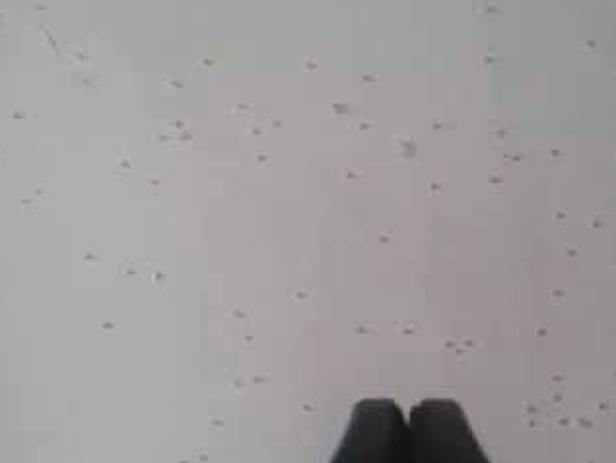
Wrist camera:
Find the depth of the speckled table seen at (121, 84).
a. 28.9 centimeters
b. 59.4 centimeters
a.
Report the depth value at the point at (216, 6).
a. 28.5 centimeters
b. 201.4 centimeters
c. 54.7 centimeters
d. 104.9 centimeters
a.
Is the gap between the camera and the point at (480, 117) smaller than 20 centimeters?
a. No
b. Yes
a.
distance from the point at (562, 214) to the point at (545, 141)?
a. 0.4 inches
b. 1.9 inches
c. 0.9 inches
c.
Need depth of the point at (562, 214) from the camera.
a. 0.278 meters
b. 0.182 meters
a.
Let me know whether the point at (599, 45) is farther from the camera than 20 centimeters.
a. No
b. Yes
b.
